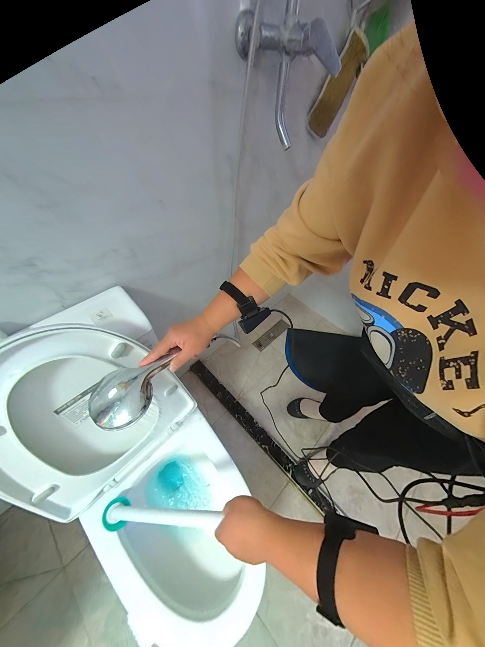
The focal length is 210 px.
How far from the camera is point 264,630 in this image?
677 millimetres

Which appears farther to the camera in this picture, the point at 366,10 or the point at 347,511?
the point at 347,511

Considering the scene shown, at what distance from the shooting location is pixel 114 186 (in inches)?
15.66

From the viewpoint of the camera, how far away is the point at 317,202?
0.274 m

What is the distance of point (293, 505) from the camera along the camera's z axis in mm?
834

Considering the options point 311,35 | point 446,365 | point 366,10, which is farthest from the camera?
point 366,10

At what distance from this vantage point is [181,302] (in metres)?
0.788

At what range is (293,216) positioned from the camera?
1.100 ft

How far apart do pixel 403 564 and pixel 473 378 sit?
200mm

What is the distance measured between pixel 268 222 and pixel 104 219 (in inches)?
25.59

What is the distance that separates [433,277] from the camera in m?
0.189

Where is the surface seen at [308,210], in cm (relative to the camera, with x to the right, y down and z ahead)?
(9.0, -15.3, 29.0)

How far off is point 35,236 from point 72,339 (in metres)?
0.222

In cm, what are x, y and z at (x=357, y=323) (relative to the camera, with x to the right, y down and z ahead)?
(73.3, -0.3, 135.8)

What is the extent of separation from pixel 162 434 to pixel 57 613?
719 mm

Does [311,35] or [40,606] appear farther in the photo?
[40,606]

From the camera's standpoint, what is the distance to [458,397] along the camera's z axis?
6.56 inches

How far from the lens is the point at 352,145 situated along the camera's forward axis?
210 mm

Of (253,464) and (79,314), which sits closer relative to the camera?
(79,314)

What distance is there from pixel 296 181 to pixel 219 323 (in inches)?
31.18

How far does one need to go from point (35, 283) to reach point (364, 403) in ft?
4.066

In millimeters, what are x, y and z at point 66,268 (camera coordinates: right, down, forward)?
(-394, -124, 479)

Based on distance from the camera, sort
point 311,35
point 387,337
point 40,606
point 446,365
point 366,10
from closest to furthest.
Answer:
point 446,365, point 387,337, point 311,35, point 366,10, point 40,606
